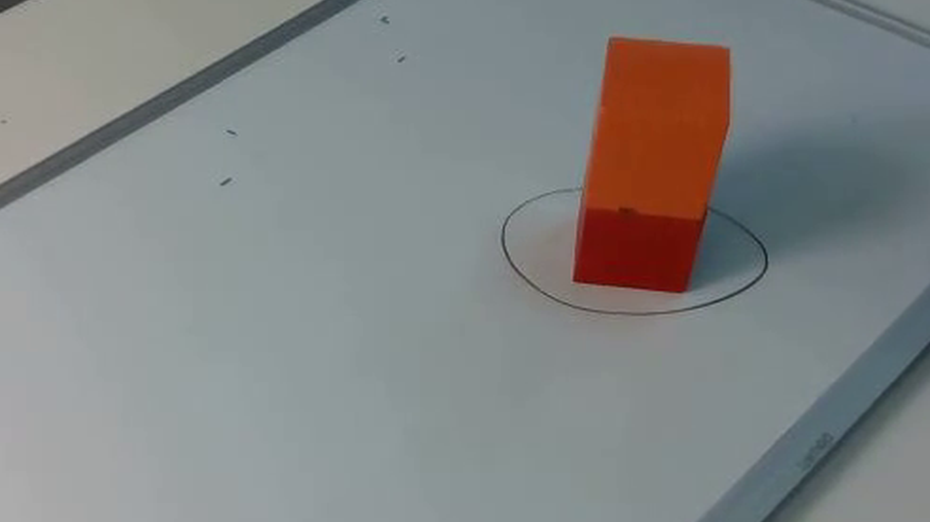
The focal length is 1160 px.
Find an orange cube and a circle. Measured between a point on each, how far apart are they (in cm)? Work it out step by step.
Orange cube: at (664, 101), depth ≈ 46.1 cm
Circle: at (541, 227), depth ≈ 56.2 cm
Offset in the image plane ≈ 5.0 cm
Depth offset = 56.2 − 46.1 = 10.1 cm
Total distance = √(offset in the image plane² + depth offset²) = √(5.0² + 10.1²) = 11.3 cm
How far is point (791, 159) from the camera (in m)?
0.59
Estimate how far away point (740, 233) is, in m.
0.55
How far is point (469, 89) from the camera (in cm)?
64.0
